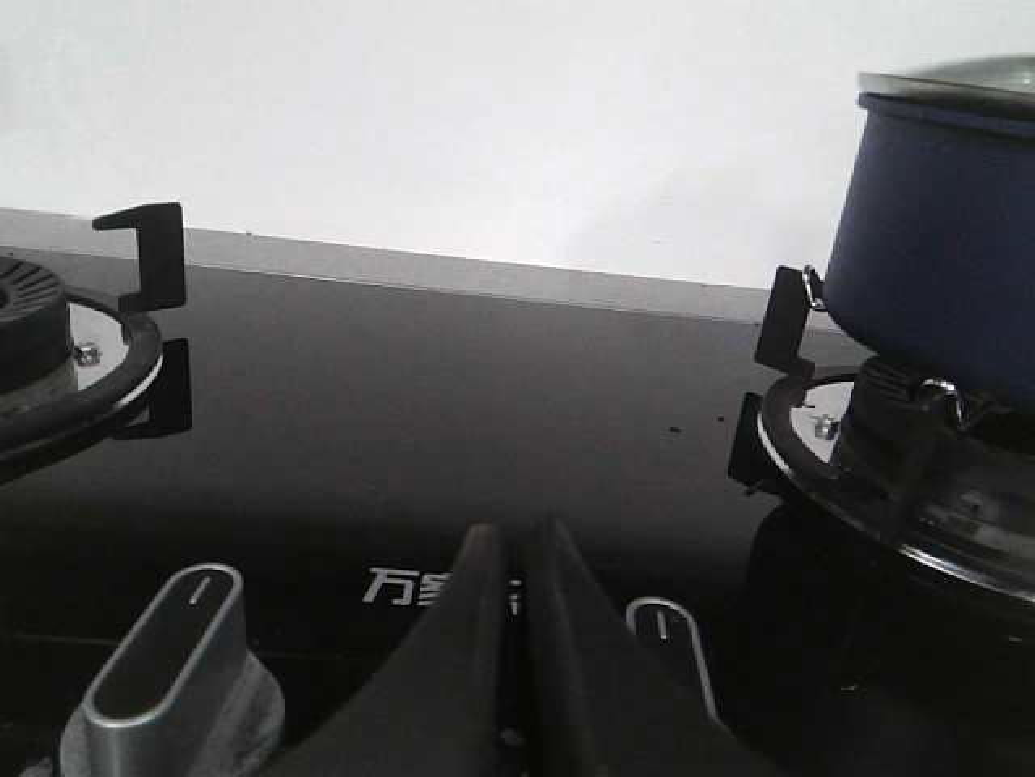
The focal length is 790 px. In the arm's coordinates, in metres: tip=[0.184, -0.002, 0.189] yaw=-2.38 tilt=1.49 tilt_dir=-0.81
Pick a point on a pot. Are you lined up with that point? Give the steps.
Pot: at (946, 243)
Spot straight below the gripper: below the image
Offset right in the image ≈ 0.139 m
Offset up in the image ≈ 0.158 m
Image right, in the arm's axes = (cos(yaw), sin(yaw)) = (cos(-2.38), sin(-2.38)) = (-0.724, -0.690)
Image up, in the arm's axes = (-sin(yaw), cos(yaw)) = (0.690, -0.724)
Move = offset right × image right + offset up × image up = 0.139 × (-0.724, -0.690) + 0.158 × (0.690, -0.724) = (0.008, -0.210) m
Target = tip + move = (0.184, -0.002) + (0.008, -0.210) = (0.192, -0.212) m
Distance to move = √(0.008² + (-0.210)²) = 0.210 m
Lined up (within 0.02 m)? 0.210 ≥ 0.02, so no
